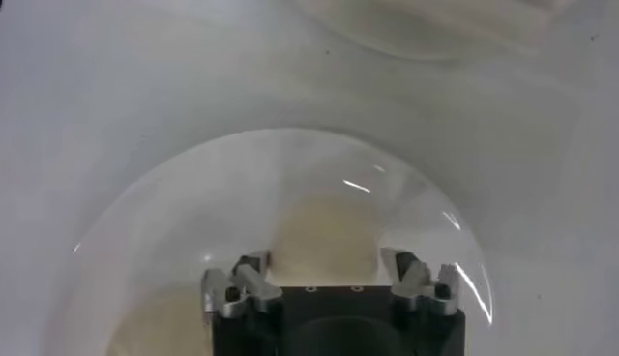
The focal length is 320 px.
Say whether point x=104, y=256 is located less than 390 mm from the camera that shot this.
yep

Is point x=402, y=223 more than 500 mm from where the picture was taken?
nope

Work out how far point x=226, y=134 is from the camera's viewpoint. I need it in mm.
234 mm

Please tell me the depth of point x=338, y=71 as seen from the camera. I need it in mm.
242 mm

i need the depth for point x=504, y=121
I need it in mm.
259 mm

